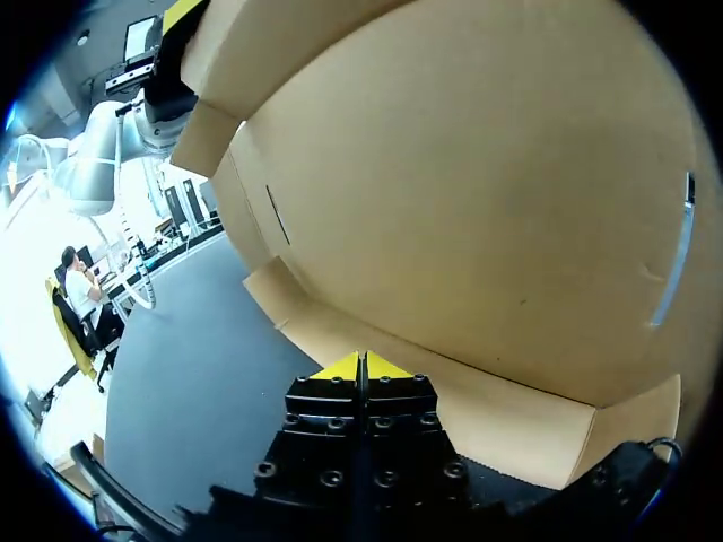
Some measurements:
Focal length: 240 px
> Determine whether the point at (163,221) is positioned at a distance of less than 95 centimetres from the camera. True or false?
false
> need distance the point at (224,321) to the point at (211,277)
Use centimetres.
Straight line: 15.6 centimetres.
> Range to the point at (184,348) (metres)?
Maybe 0.155 metres.
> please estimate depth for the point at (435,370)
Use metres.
0.102 metres.
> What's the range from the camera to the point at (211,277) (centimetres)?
29.8 centimetres or so.
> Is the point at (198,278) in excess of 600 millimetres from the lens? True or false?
false
